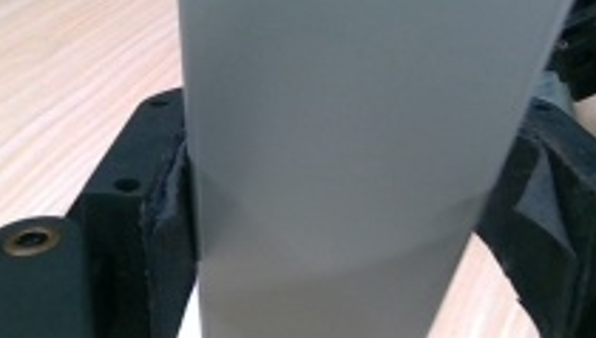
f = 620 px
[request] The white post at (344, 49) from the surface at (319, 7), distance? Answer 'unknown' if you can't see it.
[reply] 6 millimetres.
